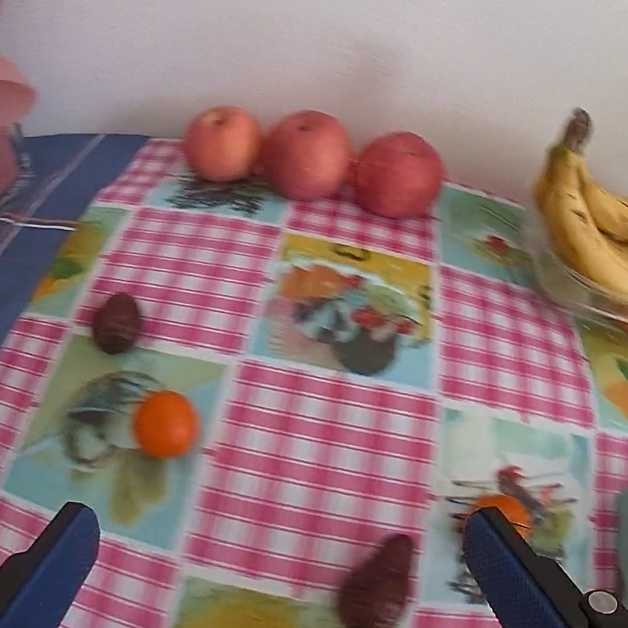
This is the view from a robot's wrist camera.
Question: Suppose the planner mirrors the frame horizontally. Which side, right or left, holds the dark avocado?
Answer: right

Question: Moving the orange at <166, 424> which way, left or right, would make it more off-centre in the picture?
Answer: left

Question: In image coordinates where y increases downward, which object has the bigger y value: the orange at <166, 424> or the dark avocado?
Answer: the orange

